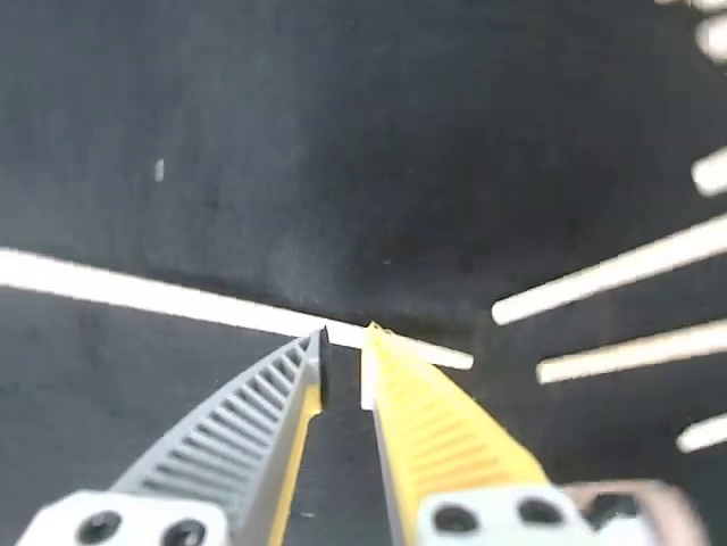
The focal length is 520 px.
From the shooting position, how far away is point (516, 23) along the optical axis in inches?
4.43

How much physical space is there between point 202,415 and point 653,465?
153mm

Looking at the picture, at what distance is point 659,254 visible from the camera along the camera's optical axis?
0.450ft

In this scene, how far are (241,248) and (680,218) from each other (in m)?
0.113

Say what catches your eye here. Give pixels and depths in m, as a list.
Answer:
- crosswise stick (169, 298): 0.141 m

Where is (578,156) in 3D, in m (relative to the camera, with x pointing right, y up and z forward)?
(0.055, 0.027, 0.125)

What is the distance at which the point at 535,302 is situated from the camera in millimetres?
143

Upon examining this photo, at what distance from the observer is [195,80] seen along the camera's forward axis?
0.383ft

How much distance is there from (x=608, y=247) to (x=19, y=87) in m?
0.148

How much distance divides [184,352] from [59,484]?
72 mm

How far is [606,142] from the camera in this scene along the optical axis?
124 millimetres

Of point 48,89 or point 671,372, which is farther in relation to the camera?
point 671,372

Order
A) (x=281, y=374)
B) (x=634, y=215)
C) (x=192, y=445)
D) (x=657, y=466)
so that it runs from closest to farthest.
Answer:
(x=192, y=445), (x=281, y=374), (x=634, y=215), (x=657, y=466)

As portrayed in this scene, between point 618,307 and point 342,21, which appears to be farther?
point 618,307

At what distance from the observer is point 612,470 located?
17.2cm

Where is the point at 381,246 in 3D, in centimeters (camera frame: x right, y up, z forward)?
(0.8, 0.5, 13.5)

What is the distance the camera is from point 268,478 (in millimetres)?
86

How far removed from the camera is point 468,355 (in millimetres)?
151
